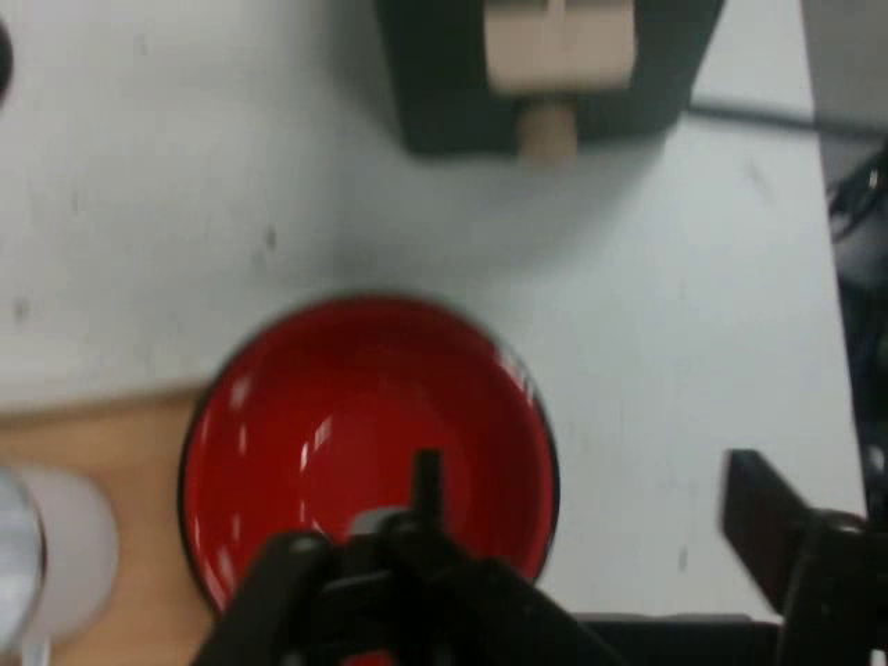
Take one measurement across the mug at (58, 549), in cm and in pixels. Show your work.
Actual size: about 7.2 cm
Edges: (58, 469), (58, 637)
Apparent size = 637 - 469 = 168 px
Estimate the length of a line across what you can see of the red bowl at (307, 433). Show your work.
Actual size: about 15.6 cm
Edges: (181, 463), (547, 427)
Apparent size = sqrt((547 - 181)^2 + (463 - 427)^2) = 368 px
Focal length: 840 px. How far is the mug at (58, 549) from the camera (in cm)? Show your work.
Distance from the camera = focal length * actual size / apparent size = 840 * 7.2 / 168 = 36.0 cm
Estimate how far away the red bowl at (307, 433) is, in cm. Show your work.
Distance from the camera = focal length * actual size / apparent size = 840 * 15.6 / 368 = 35.6 cm
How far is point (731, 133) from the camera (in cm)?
41.8
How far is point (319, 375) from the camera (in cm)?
38.4
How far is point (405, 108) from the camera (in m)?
0.360
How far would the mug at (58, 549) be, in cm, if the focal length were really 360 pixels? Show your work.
Distance from the camera = focal length * actual size / apparent size = 360 * 7.2 / 168 = 15.4 cm
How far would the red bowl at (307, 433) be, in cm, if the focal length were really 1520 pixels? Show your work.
Distance from the camera = focal length * actual size / apparent size = 1520 * 15.6 / 368 = 64.4 cm
